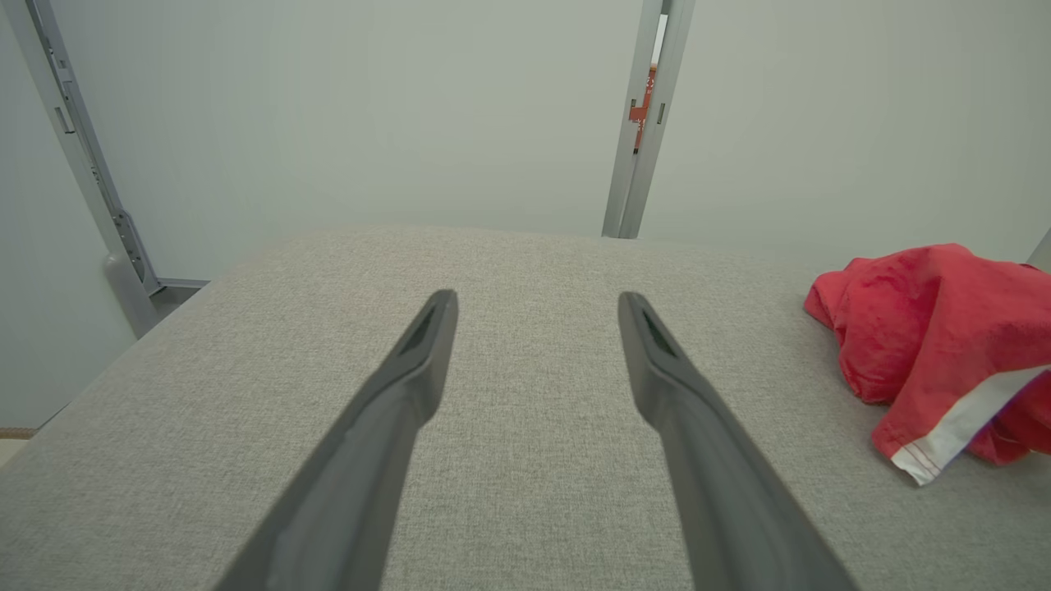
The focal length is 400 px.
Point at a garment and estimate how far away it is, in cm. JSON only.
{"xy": [936, 344], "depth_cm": 21.6}
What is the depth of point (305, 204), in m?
0.783
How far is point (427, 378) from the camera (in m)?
0.082
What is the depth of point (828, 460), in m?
0.234
